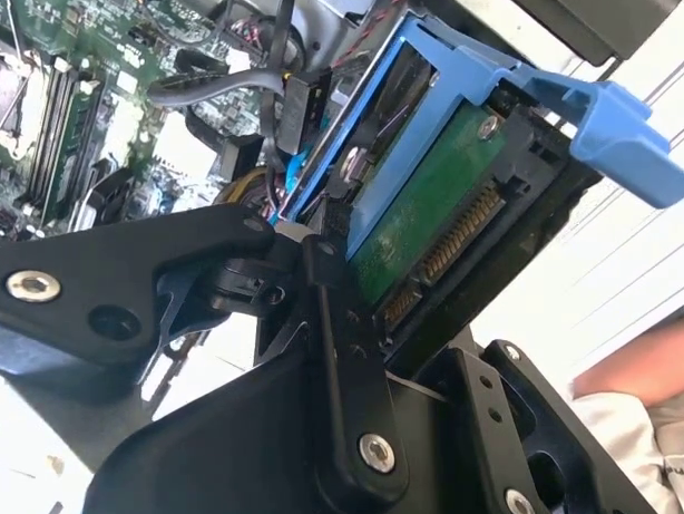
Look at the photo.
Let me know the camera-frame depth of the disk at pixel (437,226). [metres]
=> 0.100
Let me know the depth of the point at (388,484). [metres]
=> 0.060
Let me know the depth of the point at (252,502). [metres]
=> 0.057
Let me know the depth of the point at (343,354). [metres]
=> 0.079
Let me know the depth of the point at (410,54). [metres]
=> 0.155
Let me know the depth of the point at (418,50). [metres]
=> 0.145
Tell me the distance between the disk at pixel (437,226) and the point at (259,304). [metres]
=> 0.046
